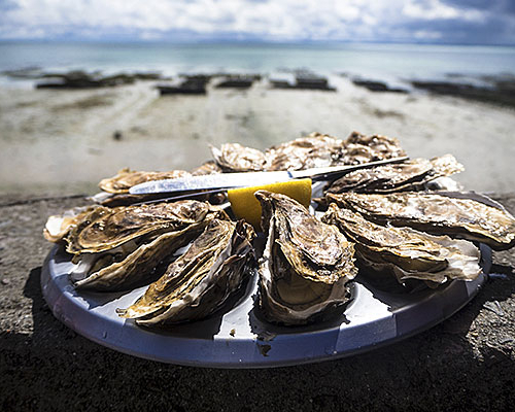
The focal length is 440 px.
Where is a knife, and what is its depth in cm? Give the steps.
Location: (246, 179)
Edge pixels: (129, 190), (407, 159)
Span in the image = sqrt((407 - 129)**2 + (190 - 159)**2) = 280 px
Real span ~ 21.4 cm
Distance from the camera = focal length * real span / span in the image = 440 * 21.4 / 280 = 33.6 cm
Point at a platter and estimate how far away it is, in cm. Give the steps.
Location: (248, 324)
Edge pixels: (63, 321), (477, 290)
Span in the image = sqrt((477 - 63)**2 + (321 - 290)**2) = 415 px
Real span ~ 24.1 cm
Distance from the camera = focal length * real span / span in the image = 440 * 24.1 / 415 = 25.6 cm
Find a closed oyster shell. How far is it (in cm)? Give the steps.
Location: (406, 248)
Edge pixels: (323, 219), (480, 271)
Span in the image = sqrt((480 - 323)**2 + (271 - 219)**2) = 165 px
Real span ~ 10.2 cm
Distance from the camera = focal length * real span / span in the image = 440 * 10.2 / 165 = 27.2 cm
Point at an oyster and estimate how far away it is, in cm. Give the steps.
Location: (133, 240)
Edge pixels: (71, 273), (219, 209)
Span in the image = sqrt((219 - 71)**2 + (273 - 209)**2) = 161 px
Real span ~ 11.0 cm
Distance from the camera = focal length * real span / span in the image = 440 * 11.0 / 161 = 30.1 cm
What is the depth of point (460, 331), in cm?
28.6
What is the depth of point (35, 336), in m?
0.302
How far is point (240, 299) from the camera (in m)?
0.270
